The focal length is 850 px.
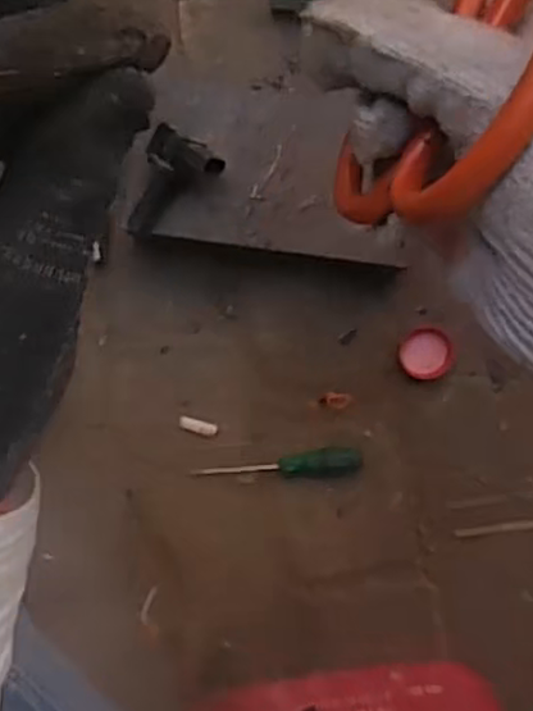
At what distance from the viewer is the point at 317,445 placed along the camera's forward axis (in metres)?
0.736

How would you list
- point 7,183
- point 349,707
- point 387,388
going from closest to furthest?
point 7,183 → point 349,707 → point 387,388

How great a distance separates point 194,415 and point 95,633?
0.704ft

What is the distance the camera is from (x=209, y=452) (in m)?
0.735

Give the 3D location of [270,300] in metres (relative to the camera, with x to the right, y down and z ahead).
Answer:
(0.002, -0.045, 0.717)

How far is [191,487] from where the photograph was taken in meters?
0.739

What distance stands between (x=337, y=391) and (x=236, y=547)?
0.546ft

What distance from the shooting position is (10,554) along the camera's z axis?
236mm

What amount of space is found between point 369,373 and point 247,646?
26.9 cm

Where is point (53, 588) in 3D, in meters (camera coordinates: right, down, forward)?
(-0.191, 0.209, 0.736)

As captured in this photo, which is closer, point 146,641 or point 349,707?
point 349,707

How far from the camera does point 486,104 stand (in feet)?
0.743

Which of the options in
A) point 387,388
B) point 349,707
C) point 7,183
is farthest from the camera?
point 387,388

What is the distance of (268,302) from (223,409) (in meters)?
0.100

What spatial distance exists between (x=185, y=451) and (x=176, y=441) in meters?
0.012

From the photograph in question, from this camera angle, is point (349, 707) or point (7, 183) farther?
point (349, 707)

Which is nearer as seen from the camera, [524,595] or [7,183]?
[7,183]

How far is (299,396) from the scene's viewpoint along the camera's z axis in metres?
0.732

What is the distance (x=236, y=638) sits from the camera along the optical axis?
76.0 cm

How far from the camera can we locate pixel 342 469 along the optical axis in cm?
73.4

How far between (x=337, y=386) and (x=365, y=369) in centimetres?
2.8

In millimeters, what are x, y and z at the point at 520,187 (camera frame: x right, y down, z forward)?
(64, -42, 225)

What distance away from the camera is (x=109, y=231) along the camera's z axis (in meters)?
0.710
